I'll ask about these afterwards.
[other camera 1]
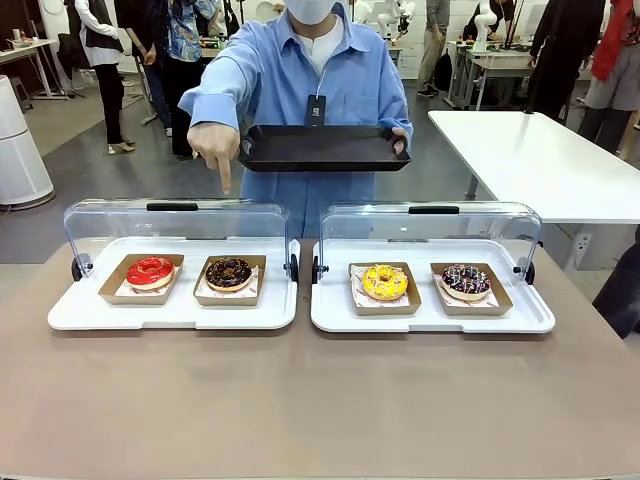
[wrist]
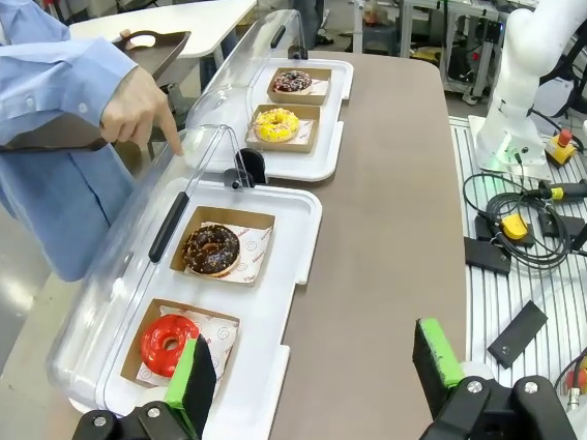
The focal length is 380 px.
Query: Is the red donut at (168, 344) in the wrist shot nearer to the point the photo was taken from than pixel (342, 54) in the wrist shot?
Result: yes
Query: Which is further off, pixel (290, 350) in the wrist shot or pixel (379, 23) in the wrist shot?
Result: pixel (379, 23) in the wrist shot
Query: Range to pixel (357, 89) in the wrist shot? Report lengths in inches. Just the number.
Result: 37.3
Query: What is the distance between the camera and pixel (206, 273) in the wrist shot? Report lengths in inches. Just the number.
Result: 22.0
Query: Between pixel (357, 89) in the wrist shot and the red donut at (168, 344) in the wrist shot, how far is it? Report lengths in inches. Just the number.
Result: 30.7
